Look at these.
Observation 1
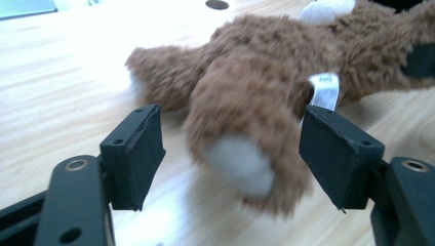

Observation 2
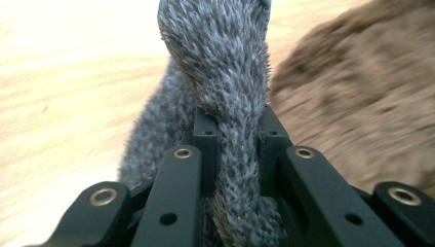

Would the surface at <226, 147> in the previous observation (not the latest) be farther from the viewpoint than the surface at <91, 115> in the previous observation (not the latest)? no
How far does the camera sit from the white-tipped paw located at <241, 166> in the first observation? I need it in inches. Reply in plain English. The white-tipped paw located at <241, 166> in the first observation sits about 5.6 in away.
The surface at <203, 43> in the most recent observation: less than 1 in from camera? no
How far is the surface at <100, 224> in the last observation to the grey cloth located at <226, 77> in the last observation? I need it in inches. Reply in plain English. About 2.4 in.
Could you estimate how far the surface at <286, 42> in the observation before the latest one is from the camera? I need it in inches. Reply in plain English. Roughly 7.7 in from the viewpoint.
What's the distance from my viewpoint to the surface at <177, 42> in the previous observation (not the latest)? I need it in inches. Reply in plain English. Around 13.9 in.
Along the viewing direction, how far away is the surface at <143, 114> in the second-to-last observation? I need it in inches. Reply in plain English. Somewhere near 3.8 in.
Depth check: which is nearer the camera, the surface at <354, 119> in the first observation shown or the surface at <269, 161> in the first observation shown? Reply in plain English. The surface at <269, 161> in the first observation shown.
